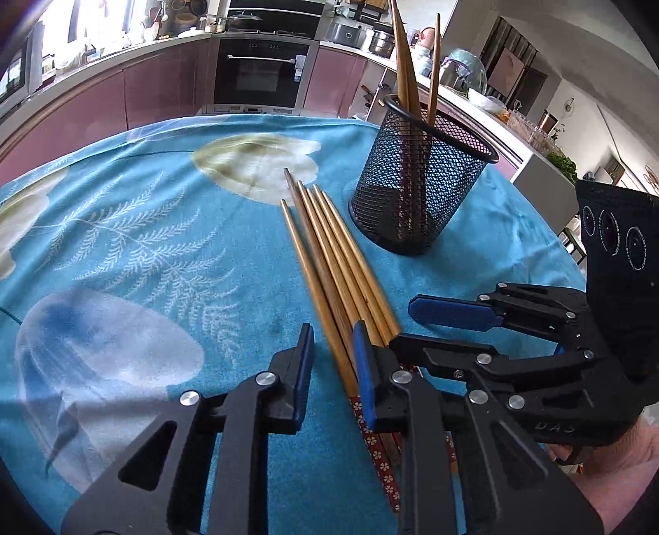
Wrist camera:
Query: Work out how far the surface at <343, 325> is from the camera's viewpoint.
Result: Roughly 13.6 cm
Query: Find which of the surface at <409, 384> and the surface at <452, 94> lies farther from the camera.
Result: The surface at <452, 94>
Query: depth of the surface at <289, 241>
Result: Roughly 17.0 cm
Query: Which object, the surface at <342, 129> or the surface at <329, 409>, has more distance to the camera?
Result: The surface at <342, 129>
